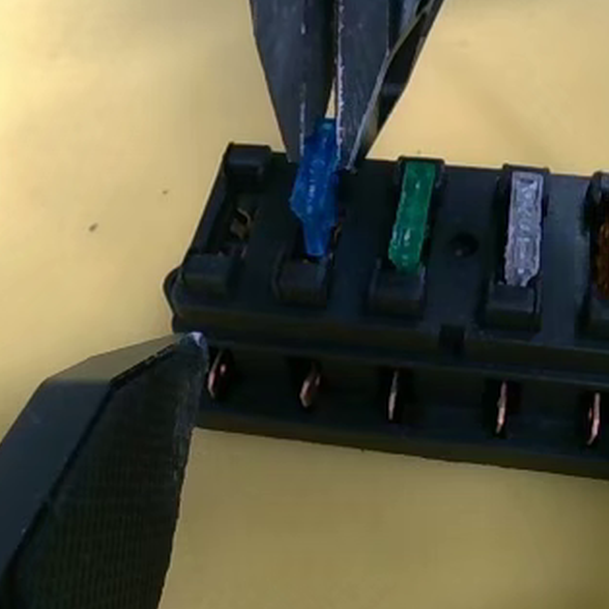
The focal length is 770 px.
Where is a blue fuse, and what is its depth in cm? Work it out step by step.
Position in the image: (314, 198)
Opposite edges: (311, 255), (317, 122)
Span in pixels = sqrt((317 - 311)**2 + (255 - 122)**2) = 133 px
Physical span ~ 2.0 cm
Distance = focal length * physical span / span in pixels = 770 * 2.0 / 133 = 11.6 cm
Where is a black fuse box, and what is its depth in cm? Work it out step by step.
Position in the image: (343, 348)
Opposite edges: (454, 458), (490, 168)
Span in pixels = sqrt((490 - 454)**2 + (458 - 168)**2) = 292 px
Physical span ~ 4.9 cm
Distance = focal length * physical span / span in pixels = 770 * 4.9 / 292 = 12.9 cm
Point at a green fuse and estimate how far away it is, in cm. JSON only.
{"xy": [408, 240], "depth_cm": 11.4}
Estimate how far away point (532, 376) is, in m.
0.114
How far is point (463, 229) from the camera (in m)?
0.124
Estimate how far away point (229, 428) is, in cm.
13.2
